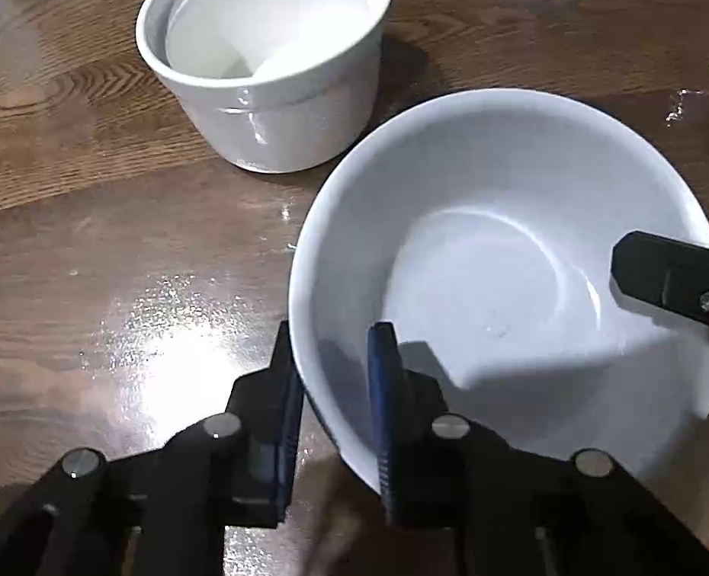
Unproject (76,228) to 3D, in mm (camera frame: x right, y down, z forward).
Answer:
(-117, -22, 172)

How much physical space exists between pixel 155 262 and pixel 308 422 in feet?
0.269

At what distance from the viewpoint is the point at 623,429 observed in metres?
0.116

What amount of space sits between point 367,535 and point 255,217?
118 millimetres

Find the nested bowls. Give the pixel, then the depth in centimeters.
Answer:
(264, 41), 16.2 centimeters

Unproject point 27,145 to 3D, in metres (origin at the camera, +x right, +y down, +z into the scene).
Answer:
(-0.168, -0.067, 0.187)

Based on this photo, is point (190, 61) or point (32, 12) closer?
point (190, 61)

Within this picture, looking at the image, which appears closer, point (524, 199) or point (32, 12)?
point (524, 199)

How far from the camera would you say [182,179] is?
0.176 metres

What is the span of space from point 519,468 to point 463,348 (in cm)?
7.6

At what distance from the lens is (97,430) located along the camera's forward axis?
0.147 meters

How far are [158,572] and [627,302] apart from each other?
140mm

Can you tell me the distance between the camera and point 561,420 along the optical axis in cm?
13.4

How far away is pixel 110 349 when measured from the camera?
15.6cm

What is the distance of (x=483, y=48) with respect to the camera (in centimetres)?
18.9

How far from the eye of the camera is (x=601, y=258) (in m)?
0.137

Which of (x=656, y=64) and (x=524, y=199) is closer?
(x=524, y=199)

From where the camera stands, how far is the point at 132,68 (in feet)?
0.645
